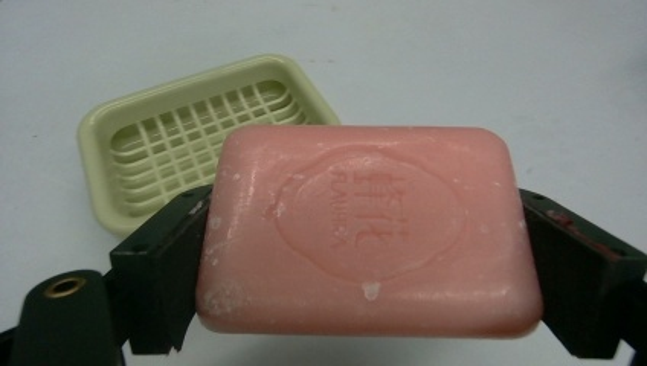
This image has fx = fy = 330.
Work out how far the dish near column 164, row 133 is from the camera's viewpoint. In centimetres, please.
18.4
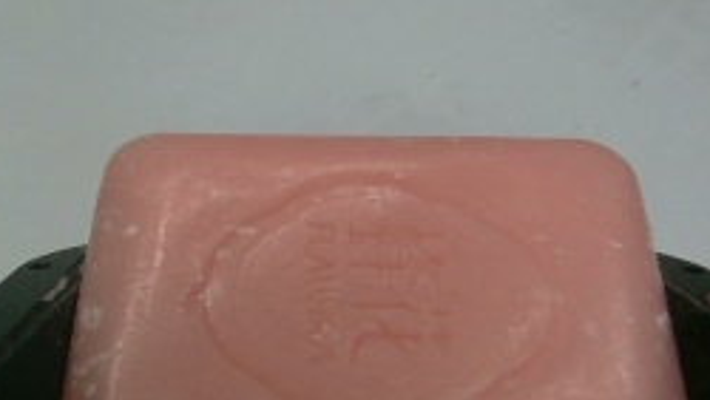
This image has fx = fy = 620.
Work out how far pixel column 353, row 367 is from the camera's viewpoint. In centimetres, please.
7.0
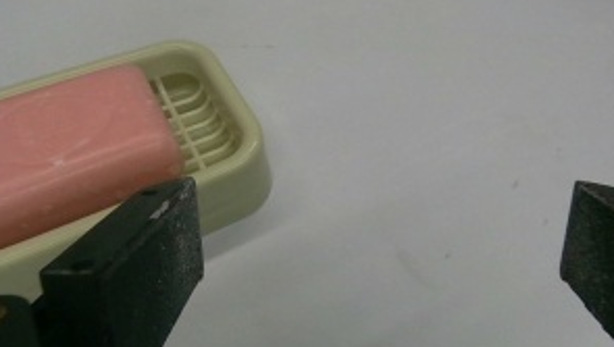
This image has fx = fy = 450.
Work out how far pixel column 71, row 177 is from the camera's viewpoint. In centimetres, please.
15.9
